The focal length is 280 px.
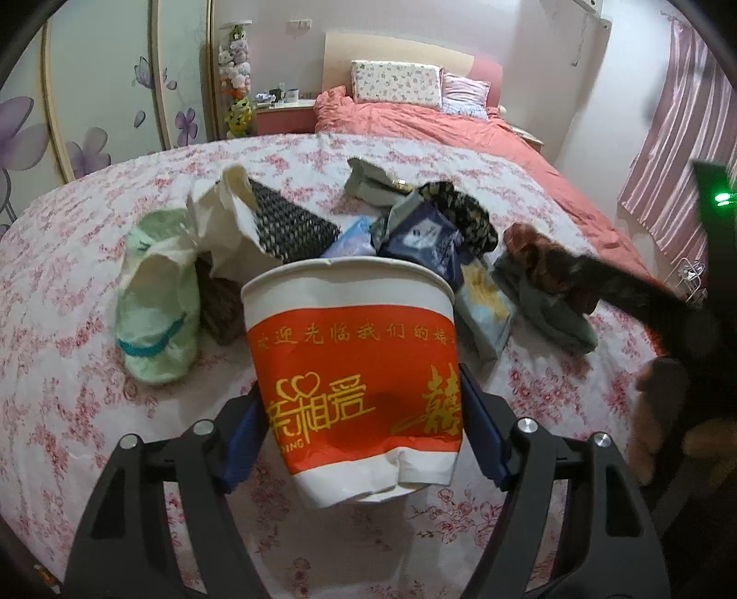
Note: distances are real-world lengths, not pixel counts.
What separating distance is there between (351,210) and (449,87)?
2.15 m

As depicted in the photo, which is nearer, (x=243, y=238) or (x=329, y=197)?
(x=243, y=238)

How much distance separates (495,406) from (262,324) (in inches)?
3.24

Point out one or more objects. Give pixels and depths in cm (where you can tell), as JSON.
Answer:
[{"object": "white paper cup", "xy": [350, 350], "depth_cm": 8.7}, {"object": "floral tablecloth", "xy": [69, 392]}, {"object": "dark floral cloth", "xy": [465, 216], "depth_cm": 18.7}, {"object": "pale green bag", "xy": [157, 299], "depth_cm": 14.3}]

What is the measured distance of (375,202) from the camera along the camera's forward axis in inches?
10.29

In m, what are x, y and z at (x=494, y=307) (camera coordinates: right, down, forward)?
(0.080, 0.004, 0.166)

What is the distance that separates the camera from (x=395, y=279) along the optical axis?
0.318 ft

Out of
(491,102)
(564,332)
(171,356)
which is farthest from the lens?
(491,102)

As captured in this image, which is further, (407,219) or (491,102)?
(491,102)

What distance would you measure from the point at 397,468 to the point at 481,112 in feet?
7.82

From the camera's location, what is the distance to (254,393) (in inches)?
3.62

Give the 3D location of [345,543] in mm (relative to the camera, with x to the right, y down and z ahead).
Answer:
(-10, 110, 93)

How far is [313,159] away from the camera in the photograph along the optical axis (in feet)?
1.07

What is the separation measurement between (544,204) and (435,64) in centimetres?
205.6

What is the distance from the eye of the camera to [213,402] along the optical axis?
130mm

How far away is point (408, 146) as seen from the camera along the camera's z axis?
15.45 inches

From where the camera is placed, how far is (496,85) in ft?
5.47

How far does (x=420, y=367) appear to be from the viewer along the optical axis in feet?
0.29
